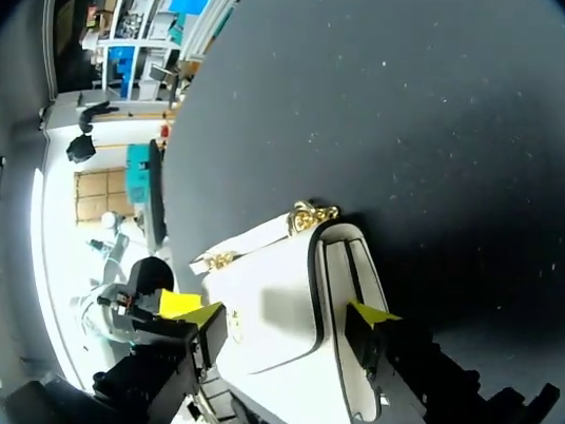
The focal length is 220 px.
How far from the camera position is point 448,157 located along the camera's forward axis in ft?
0.266

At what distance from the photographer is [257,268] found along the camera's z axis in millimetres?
127

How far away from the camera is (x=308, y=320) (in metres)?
0.090

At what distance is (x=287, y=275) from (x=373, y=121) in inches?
3.78

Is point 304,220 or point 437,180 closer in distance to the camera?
point 437,180

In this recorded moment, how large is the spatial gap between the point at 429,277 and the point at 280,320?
0.259 feet

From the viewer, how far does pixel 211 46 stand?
320 mm

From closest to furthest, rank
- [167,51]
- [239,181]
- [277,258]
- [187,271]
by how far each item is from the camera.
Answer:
[277,258]
[239,181]
[187,271]
[167,51]

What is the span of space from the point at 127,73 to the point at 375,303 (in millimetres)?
3443

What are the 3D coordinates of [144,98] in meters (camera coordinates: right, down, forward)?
(-2.109, -1.756, 2.624)

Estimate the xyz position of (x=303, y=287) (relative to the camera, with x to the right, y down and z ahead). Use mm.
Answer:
(9, 34, 95)

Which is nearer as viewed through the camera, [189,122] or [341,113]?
[341,113]

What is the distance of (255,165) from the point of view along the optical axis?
0.689 feet

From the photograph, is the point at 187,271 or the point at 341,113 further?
the point at 187,271

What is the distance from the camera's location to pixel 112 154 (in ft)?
7.859

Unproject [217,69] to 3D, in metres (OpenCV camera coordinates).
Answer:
(-0.102, -0.225, 0.288)

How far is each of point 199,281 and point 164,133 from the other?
3.418 meters

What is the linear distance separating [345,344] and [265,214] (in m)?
0.137

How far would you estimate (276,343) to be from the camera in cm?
10.3

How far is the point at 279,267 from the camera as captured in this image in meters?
0.111

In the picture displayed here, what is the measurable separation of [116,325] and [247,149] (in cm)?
30.0

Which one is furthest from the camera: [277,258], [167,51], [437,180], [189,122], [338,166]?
[167,51]

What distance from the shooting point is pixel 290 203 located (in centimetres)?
17.4
